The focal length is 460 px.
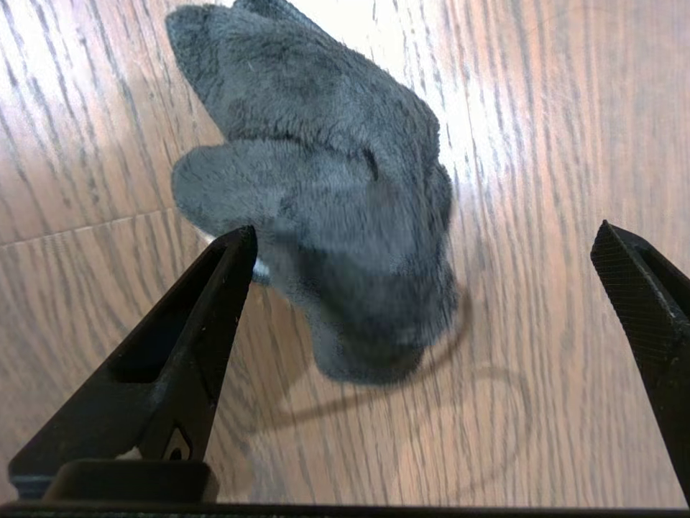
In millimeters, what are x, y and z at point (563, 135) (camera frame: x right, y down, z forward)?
(109, -62, 221)

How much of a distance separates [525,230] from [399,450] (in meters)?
0.137

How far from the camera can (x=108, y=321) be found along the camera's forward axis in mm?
219

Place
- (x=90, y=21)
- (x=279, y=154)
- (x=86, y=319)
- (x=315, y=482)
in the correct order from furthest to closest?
1. (x=315, y=482)
2. (x=86, y=319)
3. (x=90, y=21)
4. (x=279, y=154)

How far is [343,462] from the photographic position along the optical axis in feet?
0.816

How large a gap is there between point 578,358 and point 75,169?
267 millimetres

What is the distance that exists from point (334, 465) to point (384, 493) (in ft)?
0.117

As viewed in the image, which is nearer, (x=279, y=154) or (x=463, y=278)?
(x=279, y=154)

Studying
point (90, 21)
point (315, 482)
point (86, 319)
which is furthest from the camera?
point (315, 482)

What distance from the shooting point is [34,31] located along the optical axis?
0.191 meters

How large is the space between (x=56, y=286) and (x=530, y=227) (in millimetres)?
224

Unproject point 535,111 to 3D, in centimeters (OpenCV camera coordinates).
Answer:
(9.2, -7.3, 21.7)

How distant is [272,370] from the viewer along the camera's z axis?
0.762 feet

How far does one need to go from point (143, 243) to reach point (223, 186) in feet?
0.229

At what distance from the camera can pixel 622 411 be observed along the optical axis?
263 millimetres

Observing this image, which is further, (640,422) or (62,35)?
(640,422)

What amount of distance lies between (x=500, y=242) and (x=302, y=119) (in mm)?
127

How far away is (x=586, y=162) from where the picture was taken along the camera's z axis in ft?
0.739

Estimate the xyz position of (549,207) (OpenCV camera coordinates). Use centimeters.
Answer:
(10.4, -2.7, 22.8)

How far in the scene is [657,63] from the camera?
21.8 cm

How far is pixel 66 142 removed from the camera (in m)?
0.200

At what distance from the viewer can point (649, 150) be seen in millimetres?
228
